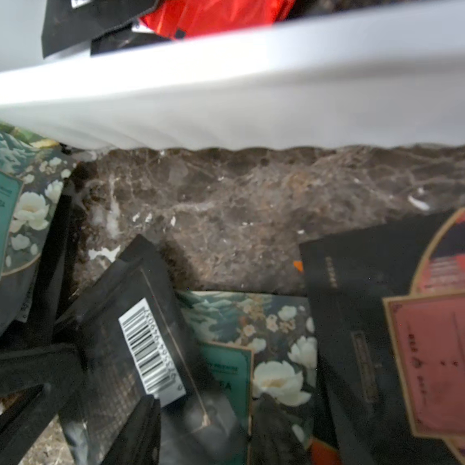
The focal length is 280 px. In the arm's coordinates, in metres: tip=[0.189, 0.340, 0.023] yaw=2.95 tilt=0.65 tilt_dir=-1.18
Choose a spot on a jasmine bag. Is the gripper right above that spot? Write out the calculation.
Jasmine bag: pixel (276, 335)
Where the gripper would land: (208, 398)
Error right in the picture ≈ 0.023 m
Error up in the picture ≈ 0.022 m
Picture right, in the arm's axes = (cos(yaw), sin(yaw)) = (cos(2.95), sin(2.95)) = (-0.982, 0.190)
Picture up, in the arm's axes = (-sin(yaw), cos(yaw)) = (-0.190, -0.982)
Move = error right * picture right + error up * picture up = 0.023 * (-0.982, 0.190) + 0.022 * (-0.190, -0.982) = (-0.027, -0.017) m
Target = tip + move = (0.189, 0.340) + (-0.027, -0.017) = (0.162, 0.323) m
Length of the move = sqrt((-0.027)^2 + (-0.017)^2) = 0.032 m
Lined up (within 0.02 m)? 0.032 >= 0.02, so no
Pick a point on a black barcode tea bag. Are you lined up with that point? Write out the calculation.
Black barcode tea bag: pixel (149, 347)
Where the gripper would land: (208, 398)
Error right in the picture ≈ -0.027 m
Error up in the picture ≈ 0.013 m
Picture right, in the arm's axes = (cos(yaw), sin(yaw)) = (cos(2.95), sin(2.95)) = (-0.982, 0.190)
Picture up, in the arm's axes = (-sin(yaw), cos(yaw)) = (-0.190, -0.982)
Move = error right * picture right + error up * picture up = -0.027 * (-0.982, 0.190) + 0.013 * (-0.190, -0.982) = (0.024, -0.018) m
Target = tip + move = (0.189, 0.340) + (0.024, -0.018) = (0.213, 0.322) m
Length of the move = sqrt(0.024^2 + (-0.018)^2) = 0.030 m
Lined up (within 0.02 m)? 0.030 >= 0.02, so no
